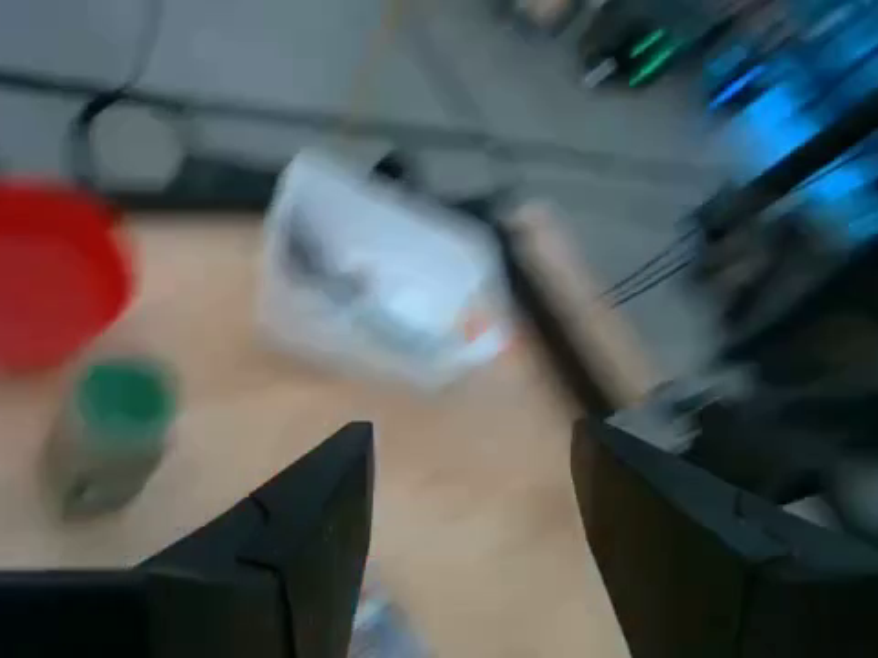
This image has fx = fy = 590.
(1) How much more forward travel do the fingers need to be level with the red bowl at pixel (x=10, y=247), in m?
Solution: 0.27
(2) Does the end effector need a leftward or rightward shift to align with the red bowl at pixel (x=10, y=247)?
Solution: left
